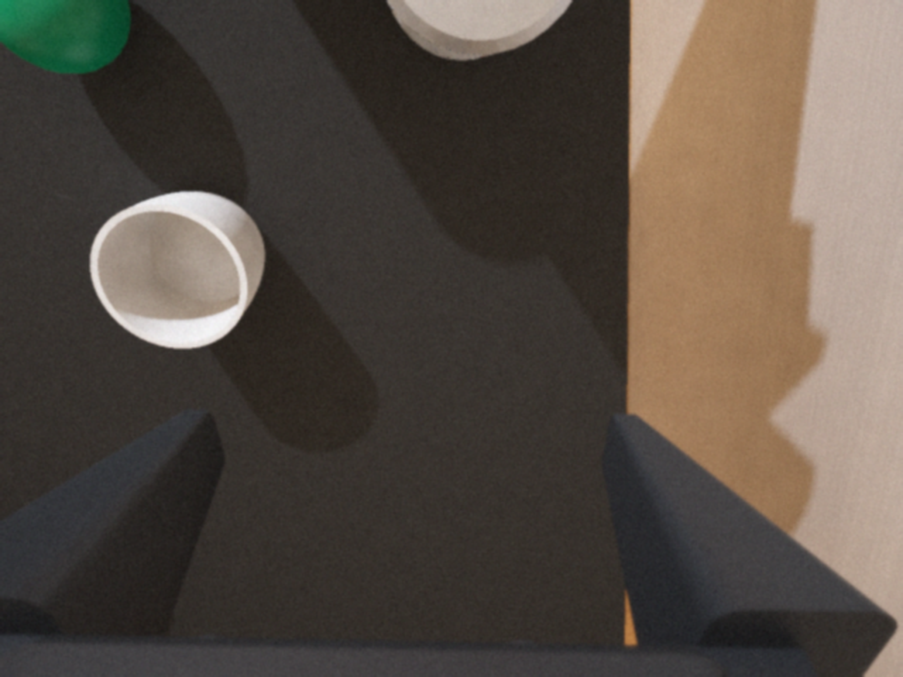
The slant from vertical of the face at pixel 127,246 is 5°.
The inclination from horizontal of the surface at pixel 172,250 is 0°.
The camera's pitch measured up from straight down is 24°.
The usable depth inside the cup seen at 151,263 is 5 centimetres.
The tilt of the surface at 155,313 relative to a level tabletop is 87°.
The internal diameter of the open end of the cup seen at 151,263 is 7 centimetres.
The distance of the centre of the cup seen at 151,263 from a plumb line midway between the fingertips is 12 centimetres.
